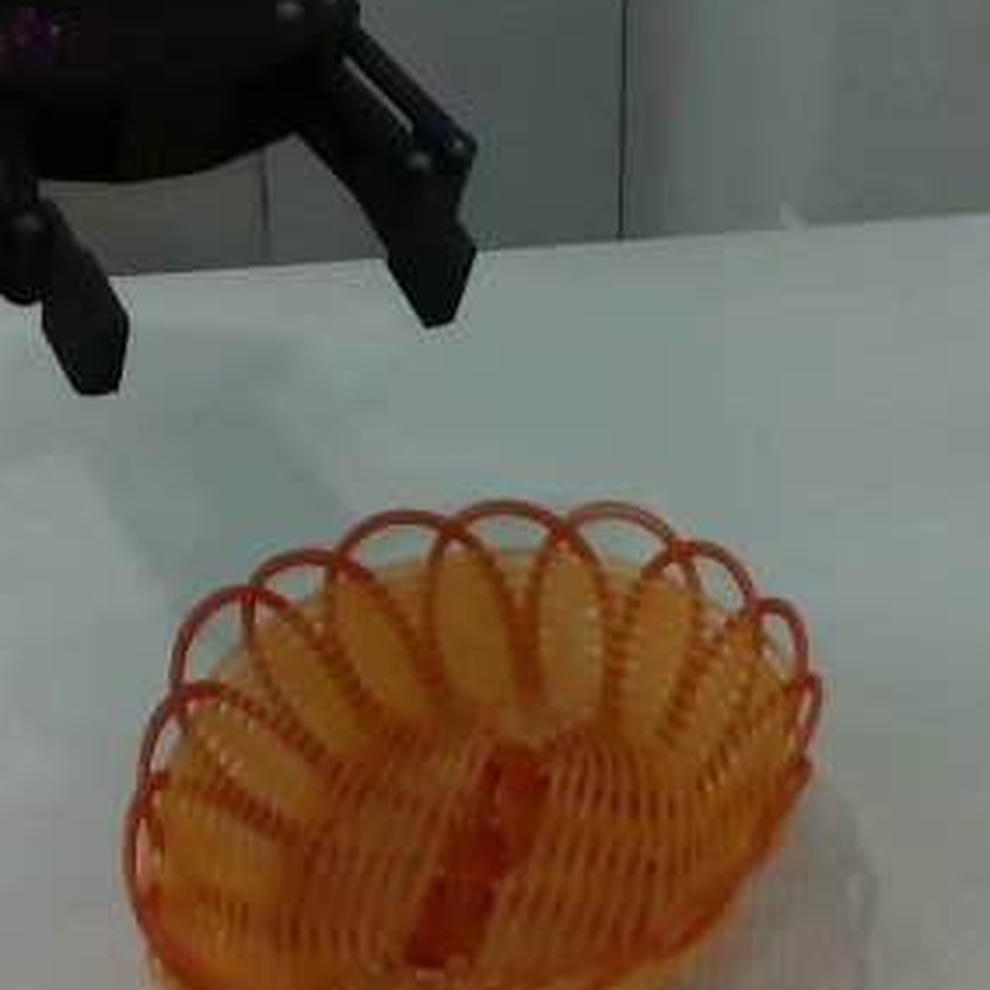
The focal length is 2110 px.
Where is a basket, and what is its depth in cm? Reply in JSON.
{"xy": [474, 781], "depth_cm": 49.8}
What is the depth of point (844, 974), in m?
0.461
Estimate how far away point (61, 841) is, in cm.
50.2
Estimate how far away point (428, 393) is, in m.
0.707
